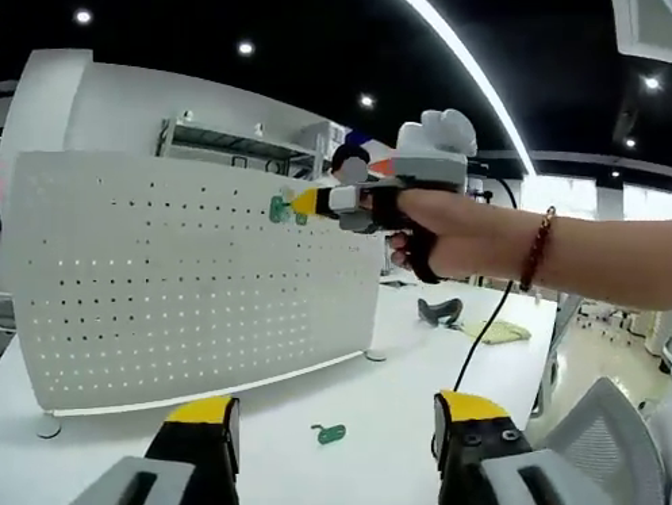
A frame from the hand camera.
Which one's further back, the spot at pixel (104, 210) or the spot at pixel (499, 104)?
The spot at pixel (499, 104).
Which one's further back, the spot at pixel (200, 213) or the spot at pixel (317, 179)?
The spot at pixel (317, 179).
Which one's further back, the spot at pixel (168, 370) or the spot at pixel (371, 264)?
The spot at pixel (371, 264).
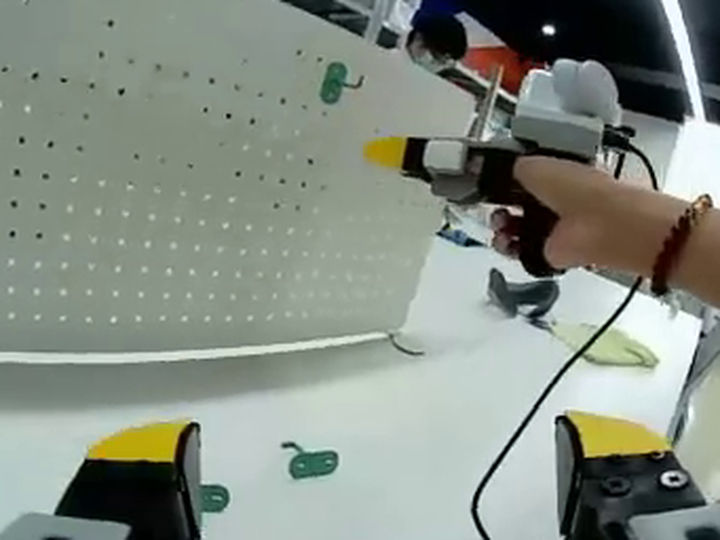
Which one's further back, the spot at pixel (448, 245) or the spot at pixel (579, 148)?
The spot at pixel (448, 245).
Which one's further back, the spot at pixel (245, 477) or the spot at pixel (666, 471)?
The spot at pixel (245, 477).
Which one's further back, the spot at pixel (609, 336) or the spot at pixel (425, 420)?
The spot at pixel (609, 336).
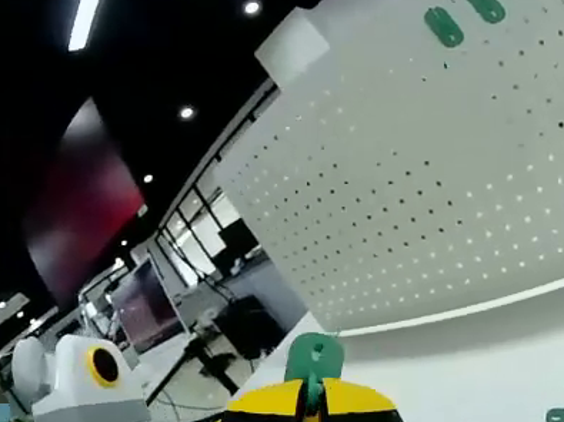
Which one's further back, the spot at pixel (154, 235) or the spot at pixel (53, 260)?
The spot at pixel (154, 235).
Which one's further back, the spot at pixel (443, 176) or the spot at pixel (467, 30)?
The spot at pixel (443, 176).
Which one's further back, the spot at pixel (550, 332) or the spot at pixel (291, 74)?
The spot at pixel (291, 74).
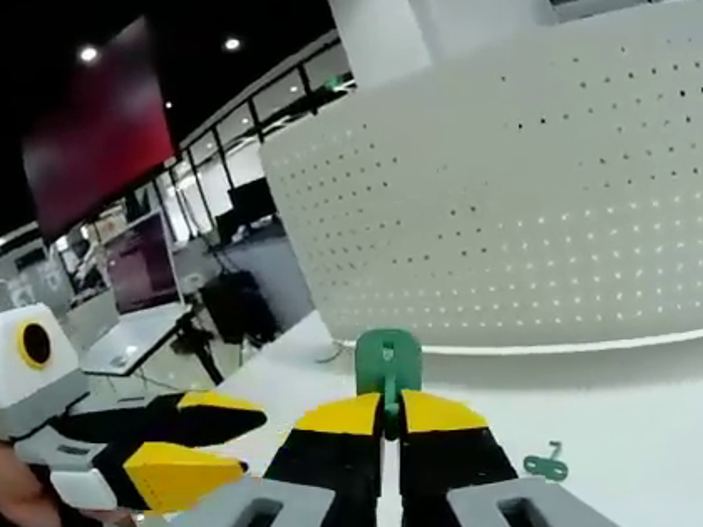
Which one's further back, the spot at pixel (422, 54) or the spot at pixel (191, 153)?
The spot at pixel (191, 153).
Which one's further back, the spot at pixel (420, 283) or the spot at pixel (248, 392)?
The spot at pixel (248, 392).
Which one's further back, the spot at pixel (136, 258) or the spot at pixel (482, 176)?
The spot at pixel (136, 258).
